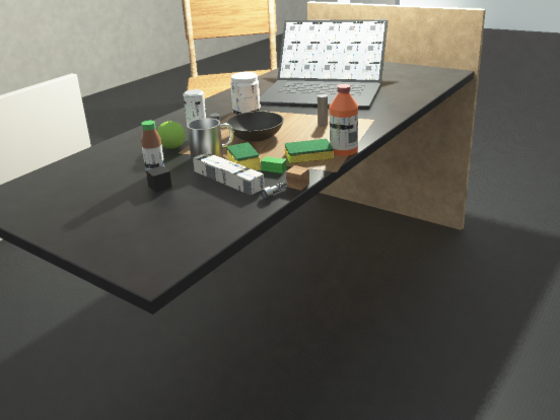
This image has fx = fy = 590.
Work out how far the sponge seen at (243,155) is from the camera's viewpoint. (in m)

1.35 m, roughly.

Now find how far the bottle seen at (151,146) is from the surface at (278,159). (in m)

The distance is about 0.29 m.

Between the bowl seen at (256,124) and the sponge seen at (243,155), what's the distance? (in m)

About 0.28 m.

